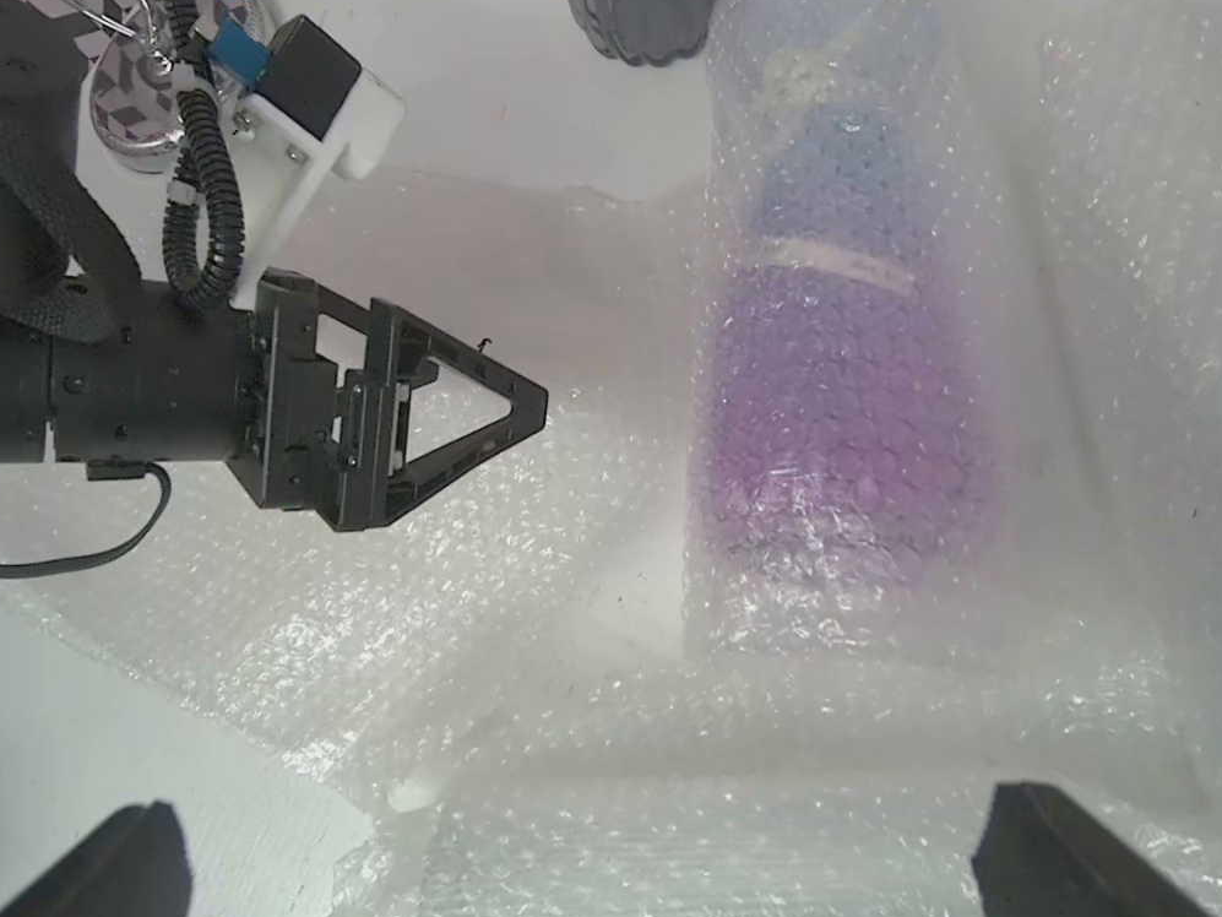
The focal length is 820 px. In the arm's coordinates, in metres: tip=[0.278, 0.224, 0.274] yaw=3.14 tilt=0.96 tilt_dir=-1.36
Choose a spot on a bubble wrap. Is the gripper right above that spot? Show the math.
Bubble wrap: at (858, 210)
Where the gripper would land: (682, 823)
Offset right in the picture ≈ 0.082 m
Offset up in the picture ≈ 0.186 m
Picture right, in the arm's axes = (cos(yaw), sin(yaw)) = (cos(3.14), sin(3.14)) = (-1.000, 0.002)
Picture up, in the arm's axes = (-sin(yaw), cos(yaw)) = (-0.002, -1.000)
Move = offset right × picture right + offset up × picture up = 0.082 × (-1.000, 0.002) + 0.186 × (-0.002, -1.000) = (-0.082, -0.186) m
New position = tip + move = (0.278, 0.224) + (-0.082, -0.186) = (0.196, 0.038) m
Distance to move = √((-0.082)² + (-0.186)²) = 0.203 m
Lined up (within 0.02 m)? 0.203 ≥ 0.02, so no
